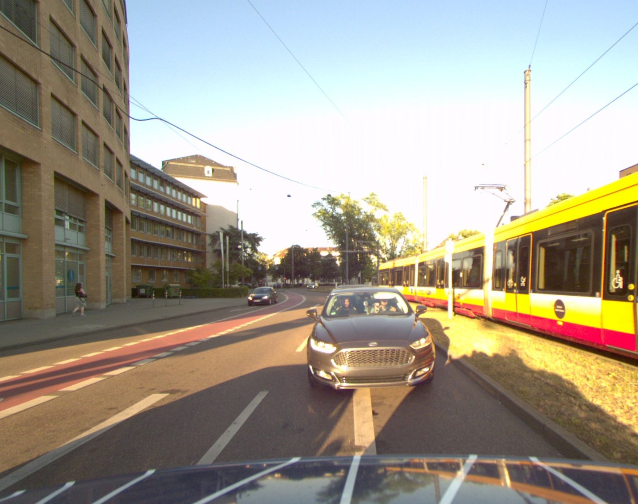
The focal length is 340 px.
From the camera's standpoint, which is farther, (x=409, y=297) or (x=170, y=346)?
(x=409, y=297)

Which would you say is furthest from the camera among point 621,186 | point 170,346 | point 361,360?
point 170,346

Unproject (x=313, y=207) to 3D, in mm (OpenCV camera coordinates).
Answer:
(-444, -8617, 69291)

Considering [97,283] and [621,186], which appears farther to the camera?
[97,283]

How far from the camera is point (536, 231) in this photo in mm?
7993

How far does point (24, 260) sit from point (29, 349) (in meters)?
7.52

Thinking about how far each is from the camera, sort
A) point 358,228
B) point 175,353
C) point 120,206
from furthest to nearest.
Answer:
point 358,228 → point 120,206 → point 175,353

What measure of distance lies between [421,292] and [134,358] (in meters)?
15.9

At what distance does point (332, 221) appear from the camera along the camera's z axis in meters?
69.6

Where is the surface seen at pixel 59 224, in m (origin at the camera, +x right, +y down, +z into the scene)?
(-13.96, -1.37, 20.88)

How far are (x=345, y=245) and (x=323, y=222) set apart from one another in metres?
7.35

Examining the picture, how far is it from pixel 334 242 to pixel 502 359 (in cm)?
6721

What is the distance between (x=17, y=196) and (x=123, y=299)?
40.0 feet

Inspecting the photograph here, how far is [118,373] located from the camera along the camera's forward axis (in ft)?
23.5

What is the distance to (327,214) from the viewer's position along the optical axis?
6820cm

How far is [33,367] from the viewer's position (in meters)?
8.23

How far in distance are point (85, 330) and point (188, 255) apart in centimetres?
4415

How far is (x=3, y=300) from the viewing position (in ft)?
50.2

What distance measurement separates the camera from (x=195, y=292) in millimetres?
36665

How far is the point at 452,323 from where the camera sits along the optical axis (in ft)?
39.5

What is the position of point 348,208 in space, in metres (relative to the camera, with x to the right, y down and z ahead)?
(6.44, -8.44, 69.10)

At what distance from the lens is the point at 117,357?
29.2ft

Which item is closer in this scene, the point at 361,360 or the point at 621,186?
the point at 361,360
